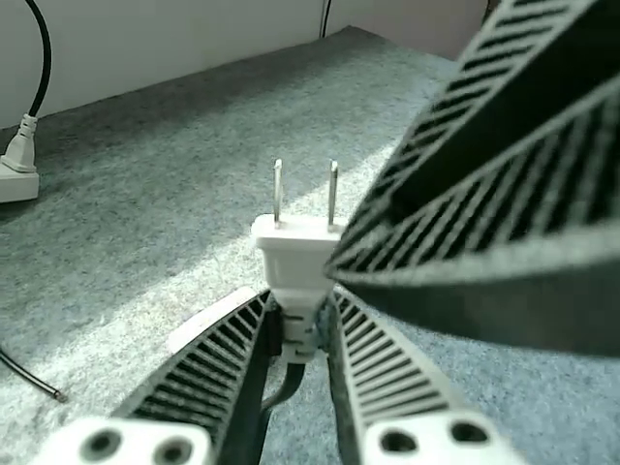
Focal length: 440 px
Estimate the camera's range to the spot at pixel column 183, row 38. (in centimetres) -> Approximately 49.7 cm.
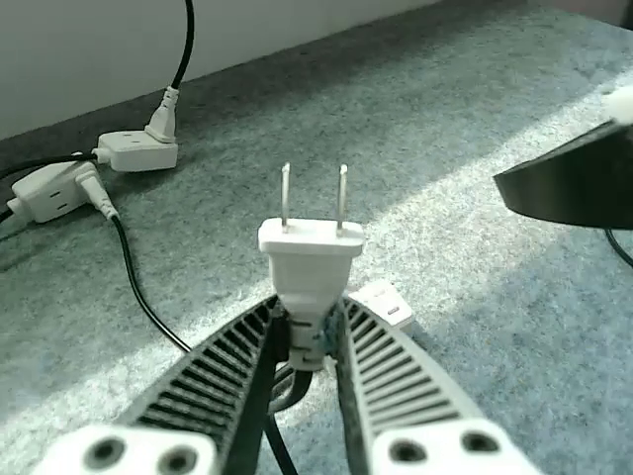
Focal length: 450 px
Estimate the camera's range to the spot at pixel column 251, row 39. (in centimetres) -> Approximately 46.9 cm.
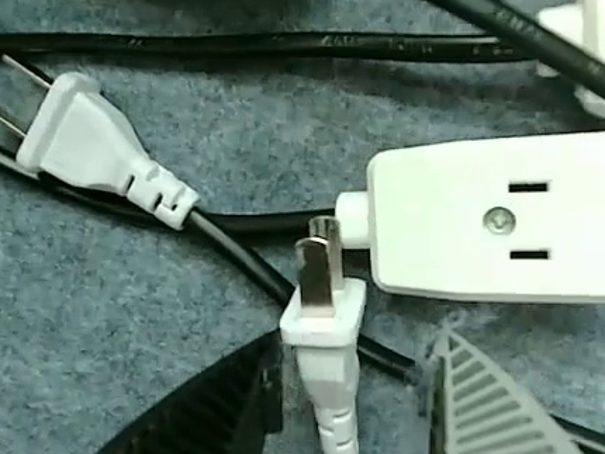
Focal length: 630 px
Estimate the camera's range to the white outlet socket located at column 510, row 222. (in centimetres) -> Approximately 11.8 cm.
